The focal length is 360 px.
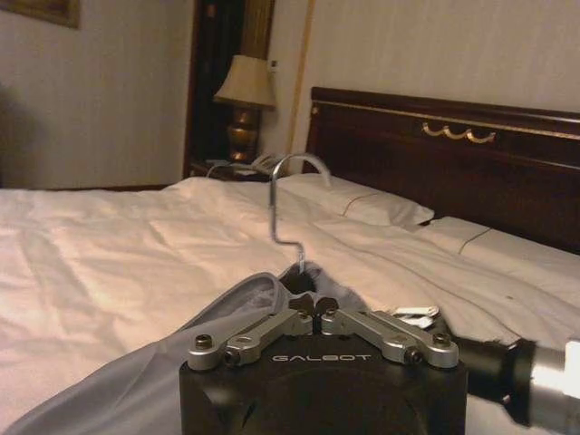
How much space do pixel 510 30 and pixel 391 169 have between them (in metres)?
0.814

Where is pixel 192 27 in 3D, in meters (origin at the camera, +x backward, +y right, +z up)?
(-3.395, -0.945, 1.858)

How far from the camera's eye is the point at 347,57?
86.39 inches

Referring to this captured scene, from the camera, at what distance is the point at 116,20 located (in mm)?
3012

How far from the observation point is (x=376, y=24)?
2.031 m

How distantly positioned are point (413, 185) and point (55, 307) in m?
1.703

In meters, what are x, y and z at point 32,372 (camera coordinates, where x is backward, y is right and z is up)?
(-0.522, -0.382, -0.224)

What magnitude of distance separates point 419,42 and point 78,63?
2684 mm

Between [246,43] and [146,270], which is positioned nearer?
[146,270]

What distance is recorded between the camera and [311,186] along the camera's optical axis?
1962mm

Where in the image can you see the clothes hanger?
(274, 210)

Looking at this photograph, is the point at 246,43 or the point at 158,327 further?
the point at 246,43

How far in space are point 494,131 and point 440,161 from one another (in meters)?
0.273

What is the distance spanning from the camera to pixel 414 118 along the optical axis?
73.56 inches

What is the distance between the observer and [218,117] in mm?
3533

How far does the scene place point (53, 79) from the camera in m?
2.846

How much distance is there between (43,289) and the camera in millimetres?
734

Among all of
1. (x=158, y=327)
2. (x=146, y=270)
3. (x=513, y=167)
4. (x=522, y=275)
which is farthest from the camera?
(x=513, y=167)
